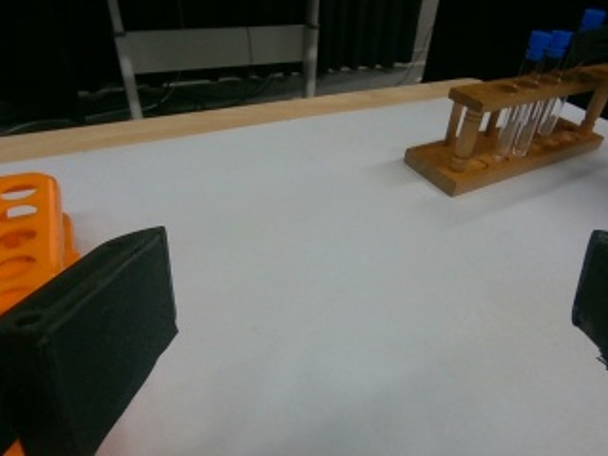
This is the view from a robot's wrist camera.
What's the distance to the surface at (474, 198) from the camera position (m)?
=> About 0.352m.
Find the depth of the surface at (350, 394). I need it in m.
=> About 0.205m.
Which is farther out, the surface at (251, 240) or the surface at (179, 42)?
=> The surface at (179, 42).
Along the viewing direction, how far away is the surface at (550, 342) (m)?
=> About 0.233m.
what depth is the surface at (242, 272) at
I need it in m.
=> About 0.270m.
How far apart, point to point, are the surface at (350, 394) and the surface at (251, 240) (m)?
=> About 0.132m.
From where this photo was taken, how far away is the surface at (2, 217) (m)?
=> About 0.231m.
